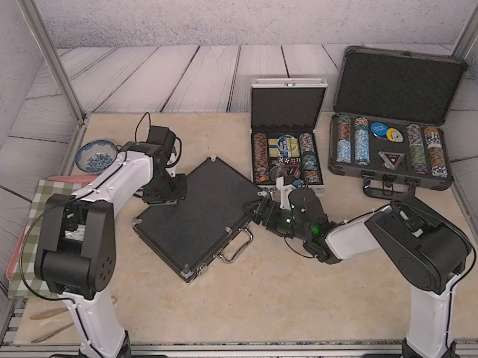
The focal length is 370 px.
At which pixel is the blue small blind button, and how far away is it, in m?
(379, 129), 1.109 m
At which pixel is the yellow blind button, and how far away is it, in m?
(392, 134), 1.103 m
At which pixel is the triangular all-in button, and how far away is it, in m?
(392, 160), 1.049 m
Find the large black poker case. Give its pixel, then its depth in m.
(391, 121), 1.126 m
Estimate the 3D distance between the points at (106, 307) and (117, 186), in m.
0.199
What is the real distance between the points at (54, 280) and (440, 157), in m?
0.992
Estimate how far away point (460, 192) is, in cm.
108.3
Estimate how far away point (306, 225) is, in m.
0.777
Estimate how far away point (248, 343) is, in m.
0.811
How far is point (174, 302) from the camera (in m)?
0.847
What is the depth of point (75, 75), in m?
1.154
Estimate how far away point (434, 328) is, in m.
0.586
